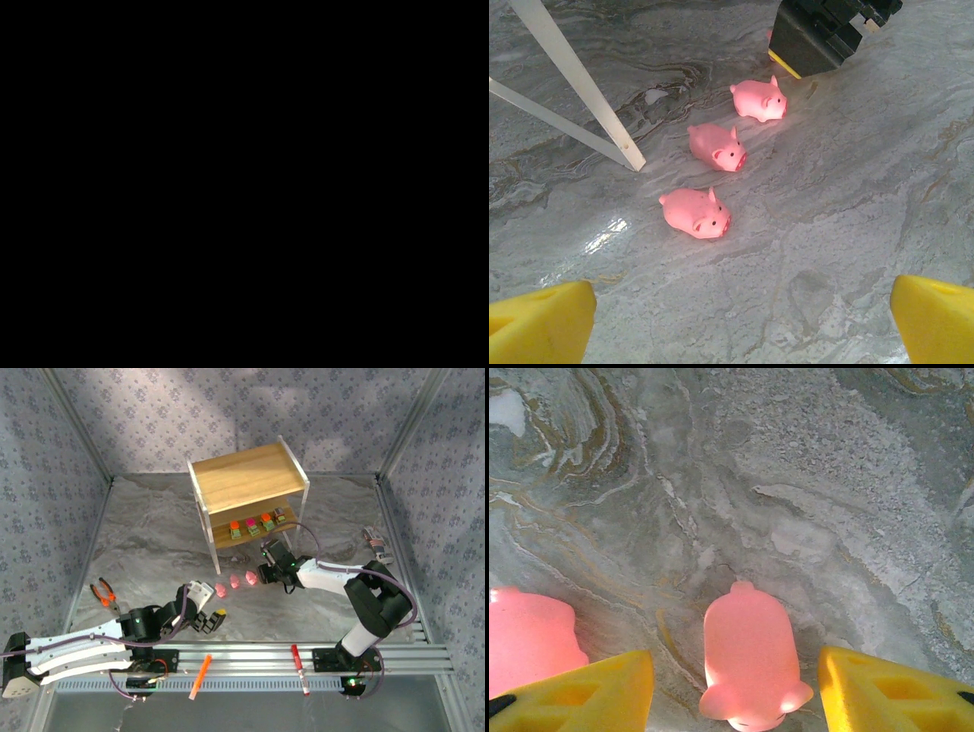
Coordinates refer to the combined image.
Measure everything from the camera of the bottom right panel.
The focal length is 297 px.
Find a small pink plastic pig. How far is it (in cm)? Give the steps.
Position in the image: (749, 641)
Edge pixels: (704, 654), (797, 659)
Span in pixels = sqrt((797 - 704)^2 + (659 - 654)^2) = 93 px
Actual span: about 2.9 cm
Distance from the camera = focal length * actual span / span in pixels = 297 * 2.9 / 93 = 9.3 cm
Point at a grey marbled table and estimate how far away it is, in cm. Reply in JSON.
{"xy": [807, 482], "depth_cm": 11.7}
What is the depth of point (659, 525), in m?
0.117
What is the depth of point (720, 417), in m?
0.120
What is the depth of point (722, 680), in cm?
8.6
